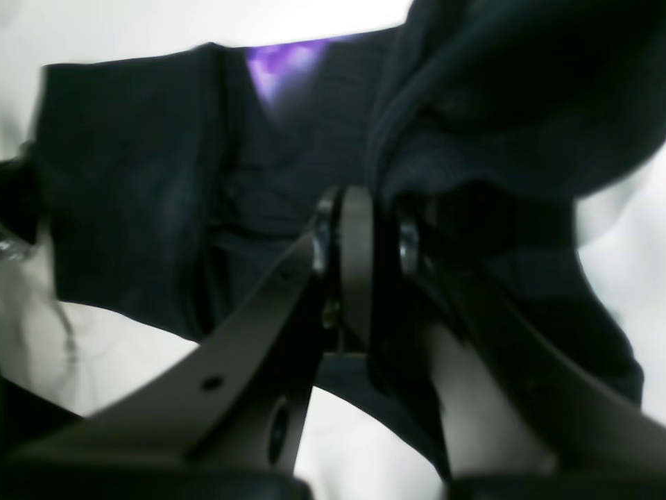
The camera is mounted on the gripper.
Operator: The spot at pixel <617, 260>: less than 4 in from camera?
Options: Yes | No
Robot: No
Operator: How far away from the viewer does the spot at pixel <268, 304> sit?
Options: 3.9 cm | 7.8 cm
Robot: 7.8 cm
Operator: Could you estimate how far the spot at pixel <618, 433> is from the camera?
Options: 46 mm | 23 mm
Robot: 46 mm
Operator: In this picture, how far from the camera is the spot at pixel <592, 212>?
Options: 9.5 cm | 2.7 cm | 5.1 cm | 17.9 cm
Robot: 17.9 cm
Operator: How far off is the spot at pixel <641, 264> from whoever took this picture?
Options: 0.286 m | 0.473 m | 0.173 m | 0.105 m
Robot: 0.173 m
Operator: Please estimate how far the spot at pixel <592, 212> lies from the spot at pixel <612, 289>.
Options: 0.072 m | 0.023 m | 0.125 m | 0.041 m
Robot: 0.041 m
